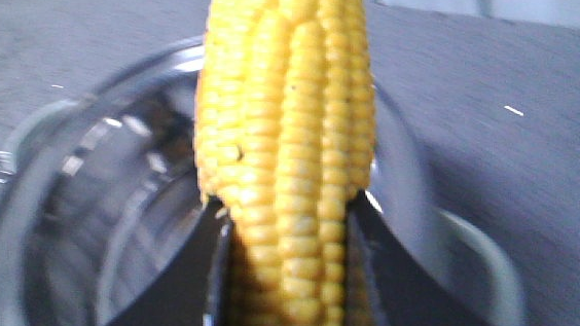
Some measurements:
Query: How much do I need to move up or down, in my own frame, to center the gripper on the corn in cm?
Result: Up: 2.7 centimeters.
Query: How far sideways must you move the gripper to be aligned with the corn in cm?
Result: Right: 0.2 centimeters.
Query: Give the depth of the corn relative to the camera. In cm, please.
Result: 10.4 centimeters.
